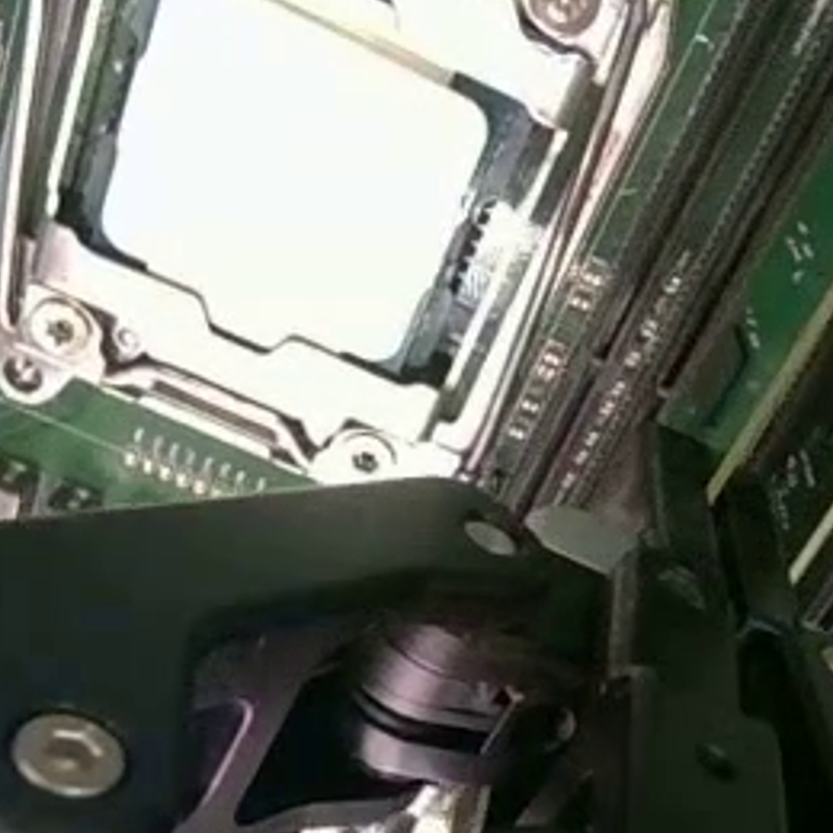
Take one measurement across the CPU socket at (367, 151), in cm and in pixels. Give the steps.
Actual size ≈ 7.7 cm
Edges: (19, 102), (606, 185)
Size in the image = √((606 - 19)² + (185 - 102)²) = 593 px
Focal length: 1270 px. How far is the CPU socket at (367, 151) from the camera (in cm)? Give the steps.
Distance from the camera = focal length × actual size / size in the image = 1270 × 7.7 / 593 = 16.5 cm
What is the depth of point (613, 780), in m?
0.09
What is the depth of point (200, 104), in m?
0.16
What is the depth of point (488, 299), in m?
0.17
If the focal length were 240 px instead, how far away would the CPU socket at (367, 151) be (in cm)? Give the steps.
Distance from the camera = focal length × actual size / size in the image = 240 × 7.7 / 593 = 3.1 cm
